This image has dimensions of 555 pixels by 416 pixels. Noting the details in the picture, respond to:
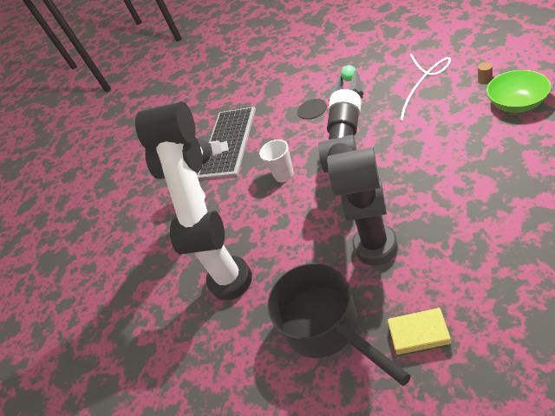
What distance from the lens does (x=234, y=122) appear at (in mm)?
1556

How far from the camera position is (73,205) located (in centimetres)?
155.7

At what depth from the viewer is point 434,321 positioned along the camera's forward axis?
0.927 m

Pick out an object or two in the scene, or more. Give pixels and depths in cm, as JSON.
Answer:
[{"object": "sponge", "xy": [419, 332], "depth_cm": 92.2}, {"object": "bowl", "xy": [519, 90], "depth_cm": 128.1}, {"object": "cup", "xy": [279, 165], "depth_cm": 127.8}]

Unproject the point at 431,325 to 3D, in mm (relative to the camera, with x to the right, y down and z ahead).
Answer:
(294, 224, 923)

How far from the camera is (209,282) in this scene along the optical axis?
114.2 cm

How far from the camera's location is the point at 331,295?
105.7 centimetres

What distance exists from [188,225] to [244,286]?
223 mm

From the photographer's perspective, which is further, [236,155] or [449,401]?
[236,155]

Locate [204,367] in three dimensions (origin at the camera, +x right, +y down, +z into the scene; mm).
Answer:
(-158, 343, 1044)

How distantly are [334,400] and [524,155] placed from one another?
2.378ft

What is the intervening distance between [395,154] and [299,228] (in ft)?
1.073

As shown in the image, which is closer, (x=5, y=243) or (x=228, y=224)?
(x=228, y=224)

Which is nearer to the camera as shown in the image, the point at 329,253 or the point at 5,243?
the point at 329,253

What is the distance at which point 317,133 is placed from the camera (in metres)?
1.425

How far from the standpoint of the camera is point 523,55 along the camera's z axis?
1.376 metres

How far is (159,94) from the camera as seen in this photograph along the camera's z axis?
6.073ft

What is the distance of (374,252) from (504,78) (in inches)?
24.80
